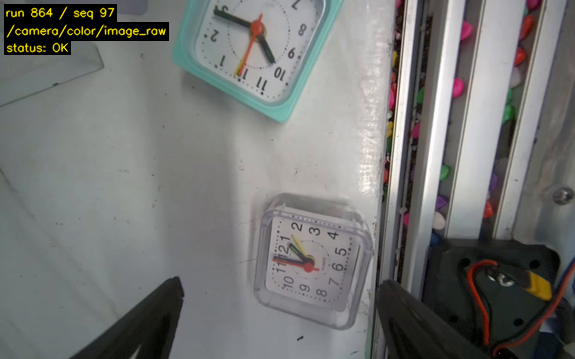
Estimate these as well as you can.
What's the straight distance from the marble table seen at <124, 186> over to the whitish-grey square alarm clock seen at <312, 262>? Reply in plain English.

Around 5.4 inches, point to point.

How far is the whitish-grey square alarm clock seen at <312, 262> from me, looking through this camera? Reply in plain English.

Depth: 4.9 inches.

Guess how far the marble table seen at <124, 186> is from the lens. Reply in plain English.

The camera is 5.6 inches from the marble table seen at <124, 186>.

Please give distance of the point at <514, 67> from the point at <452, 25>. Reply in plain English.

Looks like 1.8 inches.

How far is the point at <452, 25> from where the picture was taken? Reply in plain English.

I'd say 4.3 inches.

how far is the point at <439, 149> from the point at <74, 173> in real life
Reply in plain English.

It's about 9.6 inches.

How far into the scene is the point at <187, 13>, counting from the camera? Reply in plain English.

Approximately 3.5 inches.

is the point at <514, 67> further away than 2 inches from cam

Yes

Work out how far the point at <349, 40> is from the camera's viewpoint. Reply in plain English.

The point at <349, 40> sits about 4.5 inches away.

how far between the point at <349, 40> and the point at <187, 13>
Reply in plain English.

Around 3.3 inches.

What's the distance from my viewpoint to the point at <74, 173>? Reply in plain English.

Somewhere near 5.6 inches.

